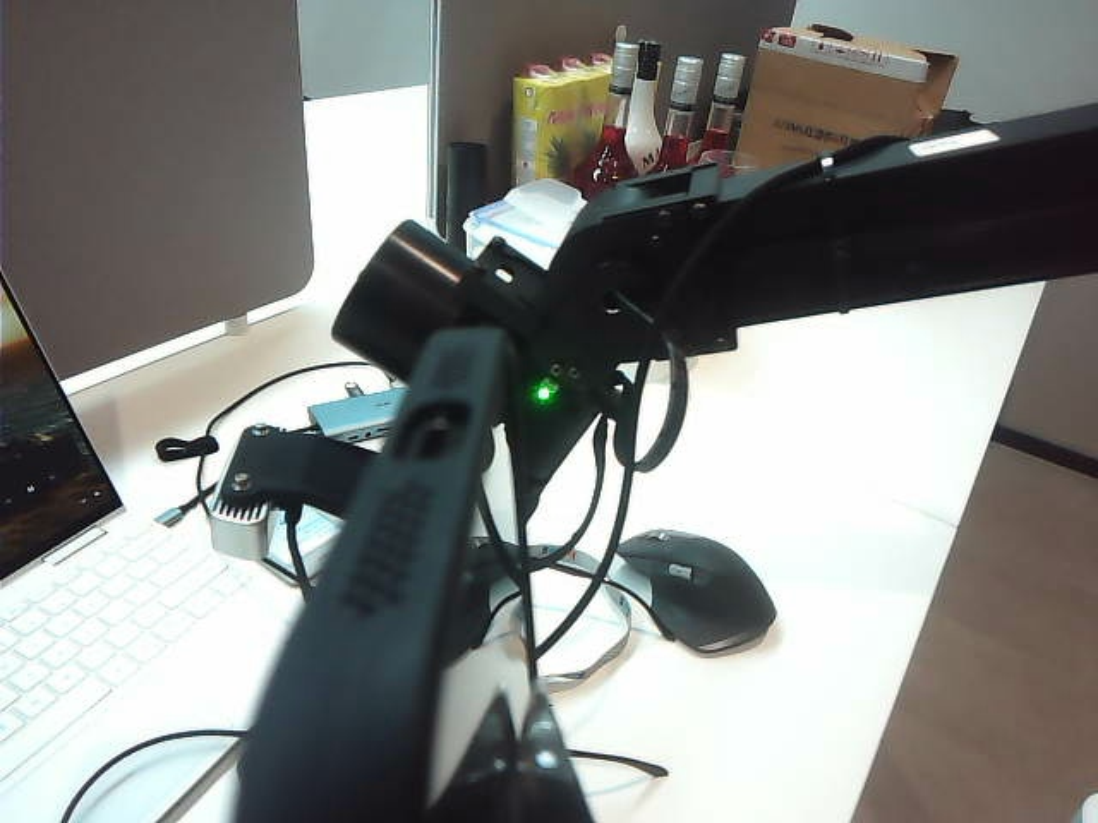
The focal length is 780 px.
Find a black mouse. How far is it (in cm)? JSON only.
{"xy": [714, 604], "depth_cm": 53.7}
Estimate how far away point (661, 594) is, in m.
0.56
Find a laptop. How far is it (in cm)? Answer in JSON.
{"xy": [139, 638], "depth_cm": 48.6}
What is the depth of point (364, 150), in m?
1.42
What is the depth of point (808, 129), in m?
1.17
